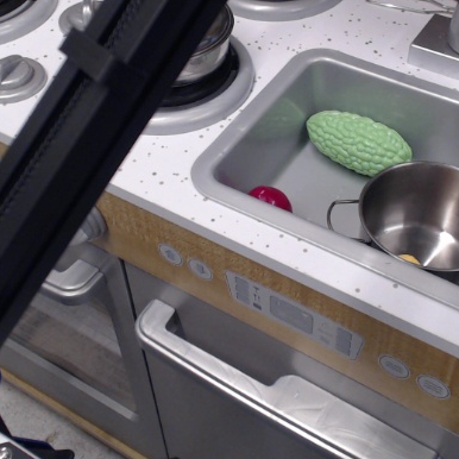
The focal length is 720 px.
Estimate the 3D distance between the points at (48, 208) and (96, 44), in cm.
4.4
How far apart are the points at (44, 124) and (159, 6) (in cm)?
4.3
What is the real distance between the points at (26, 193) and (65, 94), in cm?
2.7
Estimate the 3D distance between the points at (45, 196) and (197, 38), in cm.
5.8
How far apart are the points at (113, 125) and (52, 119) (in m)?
0.015
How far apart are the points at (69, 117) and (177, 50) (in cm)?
3.3
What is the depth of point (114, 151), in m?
0.194
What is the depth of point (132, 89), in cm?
18.7
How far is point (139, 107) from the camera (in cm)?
19.2
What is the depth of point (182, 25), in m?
0.188
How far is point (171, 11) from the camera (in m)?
0.183
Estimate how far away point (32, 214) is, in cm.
18.4
